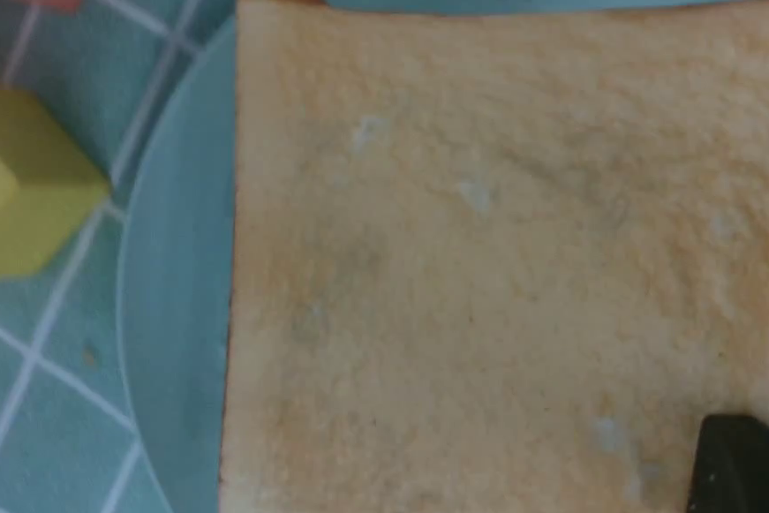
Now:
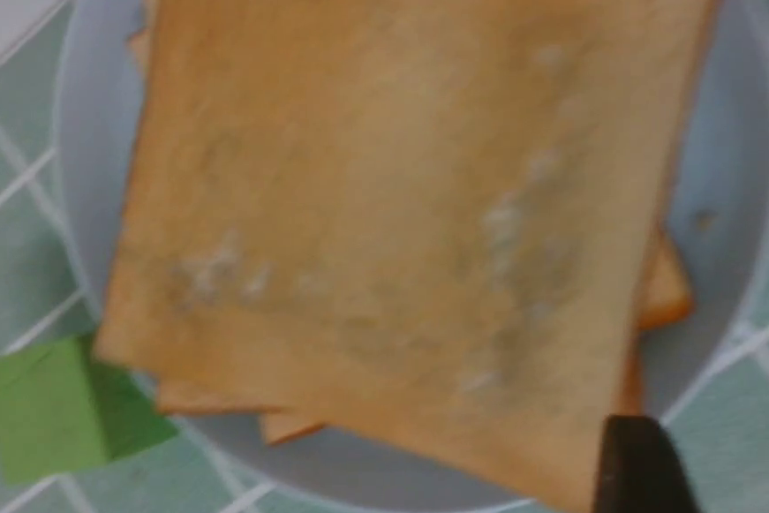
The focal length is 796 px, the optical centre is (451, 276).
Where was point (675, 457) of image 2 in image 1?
on the gripper
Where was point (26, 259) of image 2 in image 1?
out of view
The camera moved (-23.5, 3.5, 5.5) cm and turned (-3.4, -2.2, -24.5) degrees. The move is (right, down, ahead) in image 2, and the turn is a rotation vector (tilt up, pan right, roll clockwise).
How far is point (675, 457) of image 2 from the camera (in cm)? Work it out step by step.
Same point in image 1: it moves with the camera, so can't triangulate
Estimated depth ≈ 10.1 cm
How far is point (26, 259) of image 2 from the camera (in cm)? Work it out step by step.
Same point in image 1: out of view, so can't triangulate
Estimated depth ≈ 24.8 cm
